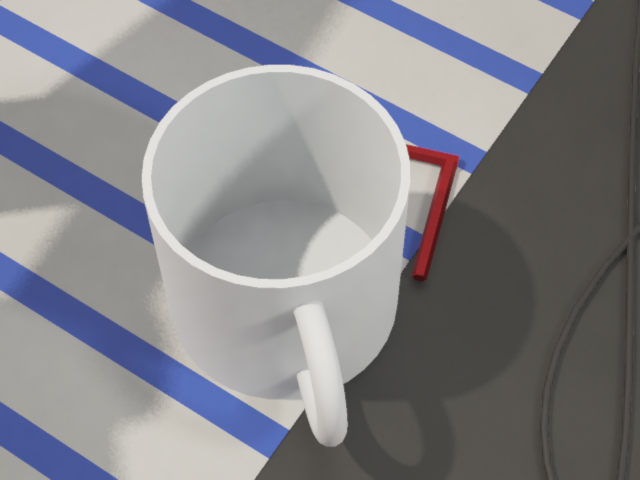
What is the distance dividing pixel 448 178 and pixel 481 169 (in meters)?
0.018

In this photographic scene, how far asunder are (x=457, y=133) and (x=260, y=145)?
9.9 centimetres

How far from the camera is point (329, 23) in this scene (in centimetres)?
55.6

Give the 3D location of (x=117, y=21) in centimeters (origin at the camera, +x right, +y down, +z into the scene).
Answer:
(-9.1, -9.8, 55.7)

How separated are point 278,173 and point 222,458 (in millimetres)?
113

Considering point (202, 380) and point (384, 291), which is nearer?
point (384, 291)

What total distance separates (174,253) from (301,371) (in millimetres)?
73

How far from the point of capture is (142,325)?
0.479 metres

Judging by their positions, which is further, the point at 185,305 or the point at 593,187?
the point at 593,187

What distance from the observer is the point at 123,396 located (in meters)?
0.464

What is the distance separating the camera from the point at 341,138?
1.494 ft

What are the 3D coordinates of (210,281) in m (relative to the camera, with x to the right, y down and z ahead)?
(-0.035, 0.013, 0.395)

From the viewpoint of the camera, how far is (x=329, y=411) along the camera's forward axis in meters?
0.393

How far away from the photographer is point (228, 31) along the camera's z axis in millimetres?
554

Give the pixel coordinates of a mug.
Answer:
(280, 214)

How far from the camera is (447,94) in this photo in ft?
1.758

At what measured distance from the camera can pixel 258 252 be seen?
0.491 m
